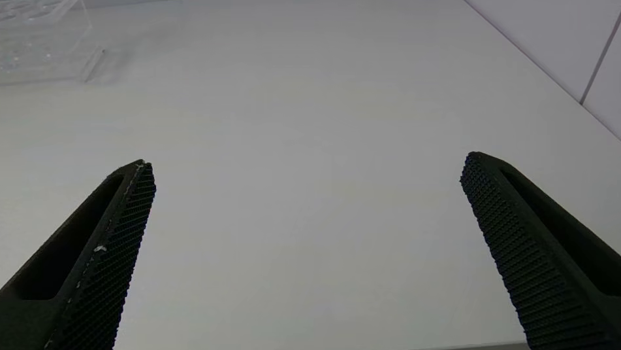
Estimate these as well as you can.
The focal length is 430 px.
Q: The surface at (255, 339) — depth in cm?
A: 25.3
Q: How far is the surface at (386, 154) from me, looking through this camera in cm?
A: 38.6
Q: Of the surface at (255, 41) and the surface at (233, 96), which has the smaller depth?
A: surface at (233, 96)
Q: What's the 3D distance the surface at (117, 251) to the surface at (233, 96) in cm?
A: 39.2
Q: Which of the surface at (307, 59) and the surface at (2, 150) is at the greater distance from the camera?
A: surface at (307, 59)
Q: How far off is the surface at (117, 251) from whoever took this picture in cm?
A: 9.1
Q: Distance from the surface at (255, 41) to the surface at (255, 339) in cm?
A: 43.1
